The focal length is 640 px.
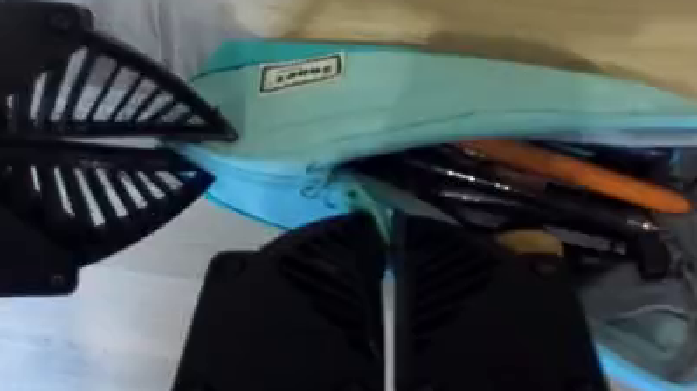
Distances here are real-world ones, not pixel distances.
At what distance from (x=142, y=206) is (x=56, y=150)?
3.4cm

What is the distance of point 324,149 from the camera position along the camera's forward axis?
0.695 ft

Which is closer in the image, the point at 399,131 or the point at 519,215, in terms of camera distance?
the point at 399,131

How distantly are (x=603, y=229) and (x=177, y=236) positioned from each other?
0.200 metres

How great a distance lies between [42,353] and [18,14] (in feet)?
0.725

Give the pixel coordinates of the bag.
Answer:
(481, 100)

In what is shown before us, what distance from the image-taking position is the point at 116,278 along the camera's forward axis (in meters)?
0.332

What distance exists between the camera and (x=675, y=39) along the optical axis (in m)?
0.272

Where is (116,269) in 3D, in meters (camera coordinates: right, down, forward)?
(-0.117, 0.037, 0.331)

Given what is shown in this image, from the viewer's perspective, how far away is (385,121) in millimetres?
211

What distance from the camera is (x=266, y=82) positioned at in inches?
9.44

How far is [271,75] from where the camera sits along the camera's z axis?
24.1cm

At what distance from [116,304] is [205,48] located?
0.459ft

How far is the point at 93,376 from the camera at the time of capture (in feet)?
1.140

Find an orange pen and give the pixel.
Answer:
(568, 177)

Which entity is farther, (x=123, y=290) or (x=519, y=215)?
(x=123, y=290)

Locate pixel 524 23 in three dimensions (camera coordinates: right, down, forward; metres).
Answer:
(0.079, -0.077, 0.278)

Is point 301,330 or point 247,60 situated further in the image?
point 247,60

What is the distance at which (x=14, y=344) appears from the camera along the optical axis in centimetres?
34.8
